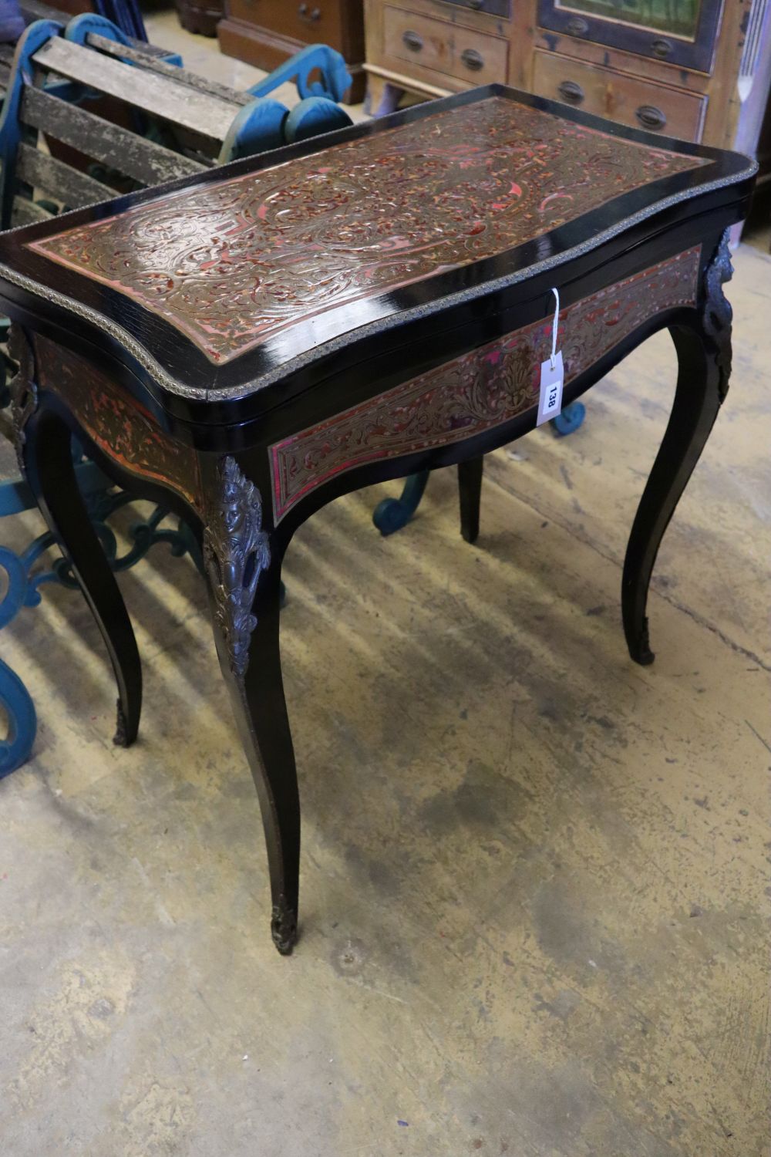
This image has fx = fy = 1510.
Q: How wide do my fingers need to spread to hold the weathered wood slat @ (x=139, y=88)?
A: Approximately 0.05 m.
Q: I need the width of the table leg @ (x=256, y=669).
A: Maybe 0.06 m.
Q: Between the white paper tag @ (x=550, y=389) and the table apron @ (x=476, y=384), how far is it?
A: I'd say 0.11 m.
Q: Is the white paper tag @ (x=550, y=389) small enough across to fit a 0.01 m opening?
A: Nope.
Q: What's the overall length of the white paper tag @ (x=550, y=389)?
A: About 0.08 m, I think.
